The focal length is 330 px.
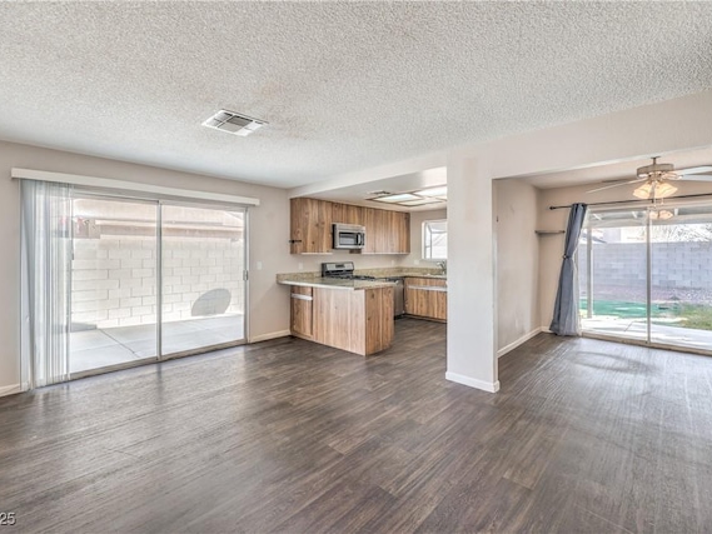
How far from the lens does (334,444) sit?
236 cm

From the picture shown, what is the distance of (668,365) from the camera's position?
4084 millimetres

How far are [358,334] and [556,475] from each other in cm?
278

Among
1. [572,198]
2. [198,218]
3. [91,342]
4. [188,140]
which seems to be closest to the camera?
[188,140]

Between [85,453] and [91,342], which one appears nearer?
[85,453]

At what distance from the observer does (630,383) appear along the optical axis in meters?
3.53

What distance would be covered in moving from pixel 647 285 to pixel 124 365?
7.25 metres

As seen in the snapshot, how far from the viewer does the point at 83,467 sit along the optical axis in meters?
2.06

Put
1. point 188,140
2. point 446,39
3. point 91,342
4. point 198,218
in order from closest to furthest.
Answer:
point 446,39 → point 188,140 → point 91,342 → point 198,218

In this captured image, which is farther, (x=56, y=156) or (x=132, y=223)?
(x=132, y=223)

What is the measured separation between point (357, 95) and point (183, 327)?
3.85m

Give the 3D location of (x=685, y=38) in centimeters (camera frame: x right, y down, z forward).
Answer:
(168, -117, 175)

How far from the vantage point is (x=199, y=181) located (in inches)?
177

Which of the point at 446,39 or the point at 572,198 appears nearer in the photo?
the point at 446,39

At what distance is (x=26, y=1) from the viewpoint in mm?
1361

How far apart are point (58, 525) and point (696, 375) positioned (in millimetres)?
5644

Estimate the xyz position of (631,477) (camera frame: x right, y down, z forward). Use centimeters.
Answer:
(167, 128, 206)

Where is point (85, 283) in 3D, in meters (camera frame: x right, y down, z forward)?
(-3.09, 0.19, 3.66)

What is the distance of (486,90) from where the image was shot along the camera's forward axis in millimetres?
2267

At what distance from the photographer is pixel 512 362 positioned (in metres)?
4.23

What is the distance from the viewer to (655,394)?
3254 millimetres

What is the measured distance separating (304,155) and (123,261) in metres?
2.57

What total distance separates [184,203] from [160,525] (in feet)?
12.4
